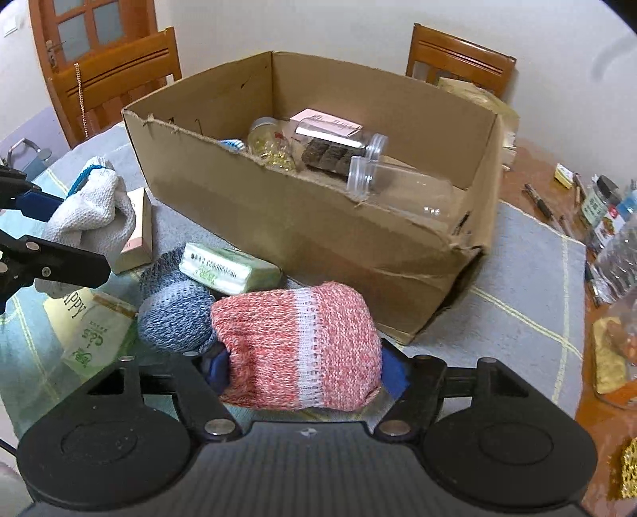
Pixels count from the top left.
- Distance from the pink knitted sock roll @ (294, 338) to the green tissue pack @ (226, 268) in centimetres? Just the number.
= 6.3
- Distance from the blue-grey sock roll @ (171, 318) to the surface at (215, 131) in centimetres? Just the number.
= 24.6
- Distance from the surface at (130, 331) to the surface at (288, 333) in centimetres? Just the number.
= 13.1
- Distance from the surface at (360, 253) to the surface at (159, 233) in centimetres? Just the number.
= 19.6
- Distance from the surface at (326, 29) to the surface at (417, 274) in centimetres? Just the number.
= 131.4
